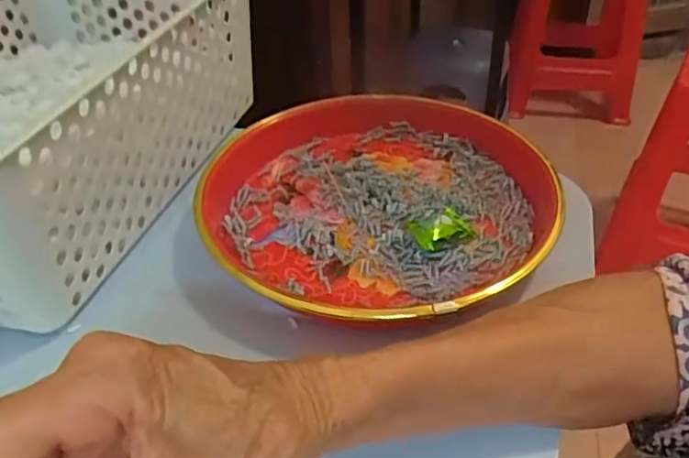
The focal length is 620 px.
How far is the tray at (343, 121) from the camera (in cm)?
39.6
